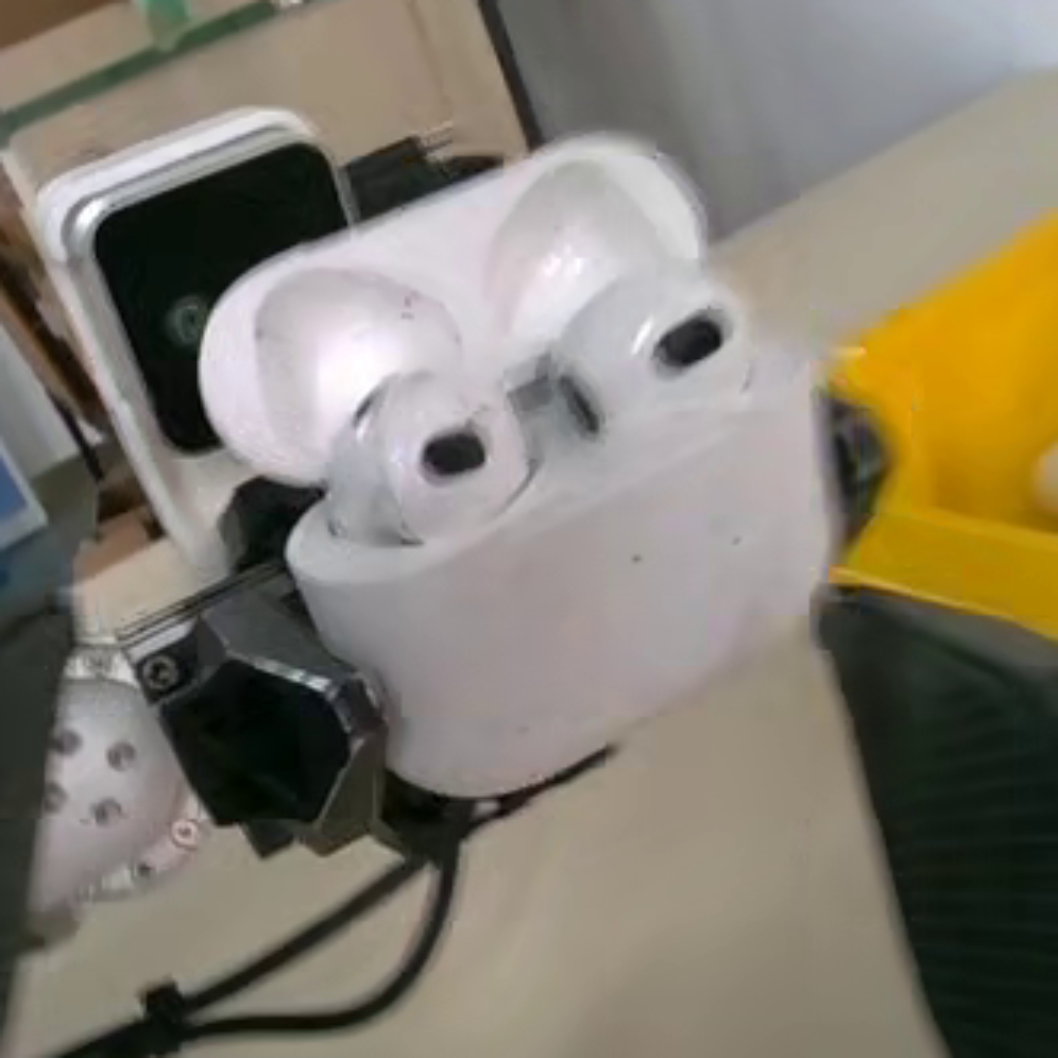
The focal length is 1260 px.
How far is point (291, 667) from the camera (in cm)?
15.3
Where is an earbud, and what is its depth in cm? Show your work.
Pixel: (434, 454)
Endpoints: (430, 374), (430, 540)
Size in the image = 540 - 374 = 166 px
Physical size ~ 1.7 cm
Distance from the camera = focal length * physical size / size in the image = 1260 * 1.7 / 166 = 12.9 cm
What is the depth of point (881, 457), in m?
0.164
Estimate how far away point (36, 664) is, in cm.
9.4
